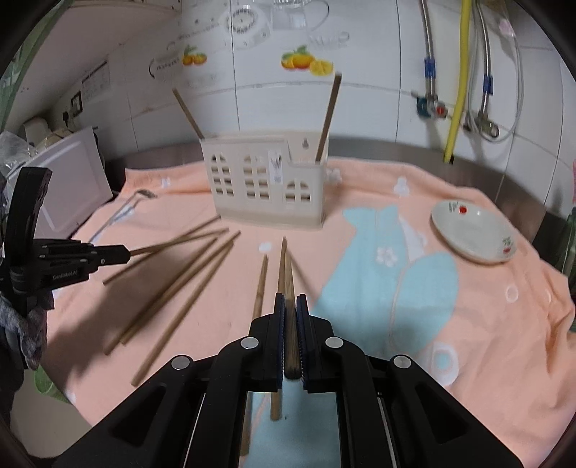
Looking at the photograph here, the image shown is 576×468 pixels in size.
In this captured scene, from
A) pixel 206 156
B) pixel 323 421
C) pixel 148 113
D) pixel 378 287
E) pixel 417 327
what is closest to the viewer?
pixel 323 421

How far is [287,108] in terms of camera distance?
1.256 ft

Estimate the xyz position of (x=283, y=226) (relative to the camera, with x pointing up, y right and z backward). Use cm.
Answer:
(2.9, -0.6, -35.2)

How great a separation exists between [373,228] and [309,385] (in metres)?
0.320

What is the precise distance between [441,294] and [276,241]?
244 mm

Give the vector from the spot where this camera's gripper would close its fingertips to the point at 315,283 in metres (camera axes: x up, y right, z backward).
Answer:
(-0.009, 0.033, -0.131)

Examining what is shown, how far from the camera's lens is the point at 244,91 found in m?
0.369

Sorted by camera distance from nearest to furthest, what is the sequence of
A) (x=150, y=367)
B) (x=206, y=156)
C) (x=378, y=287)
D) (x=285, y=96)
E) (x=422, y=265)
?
(x=150, y=367) → (x=378, y=287) → (x=422, y=265) → (x=206, y=156) → (x=285, y=96)

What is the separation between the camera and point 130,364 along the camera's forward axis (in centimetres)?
16.9

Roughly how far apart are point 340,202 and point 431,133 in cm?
25.6

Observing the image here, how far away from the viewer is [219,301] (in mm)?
242

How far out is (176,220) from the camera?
1.259 ft

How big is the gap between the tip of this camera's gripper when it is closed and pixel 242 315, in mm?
117

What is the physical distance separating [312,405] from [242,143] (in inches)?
12.38

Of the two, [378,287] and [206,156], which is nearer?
[378,287]

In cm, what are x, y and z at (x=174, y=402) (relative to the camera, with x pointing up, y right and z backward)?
(-4.3, -3.1, -4.3)

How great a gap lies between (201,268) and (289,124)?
0.325 m

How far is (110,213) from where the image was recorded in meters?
0.398

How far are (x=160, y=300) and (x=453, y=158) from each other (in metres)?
0.574

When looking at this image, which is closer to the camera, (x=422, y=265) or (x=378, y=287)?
(x=378, y=287)

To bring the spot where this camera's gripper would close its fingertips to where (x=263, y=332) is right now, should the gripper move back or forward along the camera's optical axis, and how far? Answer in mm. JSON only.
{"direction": "back", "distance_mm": 43}

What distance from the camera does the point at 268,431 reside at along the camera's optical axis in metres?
0.132

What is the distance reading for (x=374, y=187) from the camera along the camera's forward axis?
1.359 ft

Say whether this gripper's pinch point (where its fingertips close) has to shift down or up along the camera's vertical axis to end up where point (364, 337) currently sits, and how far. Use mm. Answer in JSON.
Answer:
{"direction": "down", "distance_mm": 56}

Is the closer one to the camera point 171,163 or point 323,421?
point 323,421

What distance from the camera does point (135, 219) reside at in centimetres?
39.2

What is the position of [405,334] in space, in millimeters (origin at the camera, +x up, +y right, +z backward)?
(-94, 122, -193)
